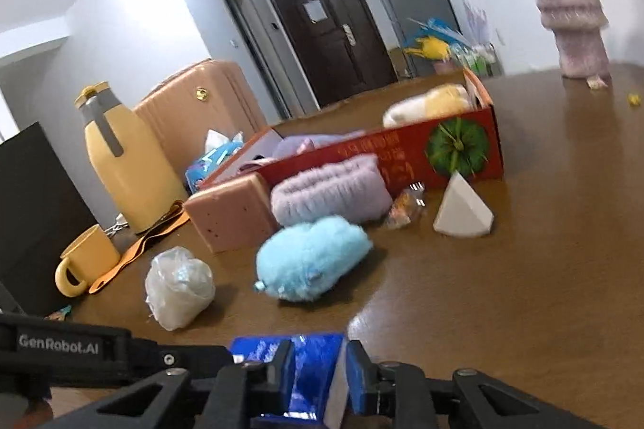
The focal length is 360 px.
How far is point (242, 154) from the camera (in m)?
0.478
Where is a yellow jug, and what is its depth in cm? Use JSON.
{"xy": [126, 156], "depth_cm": 56.9}
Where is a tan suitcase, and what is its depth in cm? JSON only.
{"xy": [211, 94], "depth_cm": 62.2}
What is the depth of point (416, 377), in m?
0.091
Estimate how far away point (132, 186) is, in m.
0.594
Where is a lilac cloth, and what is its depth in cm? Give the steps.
Position in the image: (348, 188)
Opposite edges: (273, 214), (383, 182)
Apparent size = sqrt((383 - 273)^2 + (214 - 182)^2) = 115 px
Physical size: about 10.0 cm
Distance from the camera = focal length * physical size / apparent size = 360 * 10.0 / 115 = 31.3 cm
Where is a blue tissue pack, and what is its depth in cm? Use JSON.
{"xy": [319, 392], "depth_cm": 12.5}
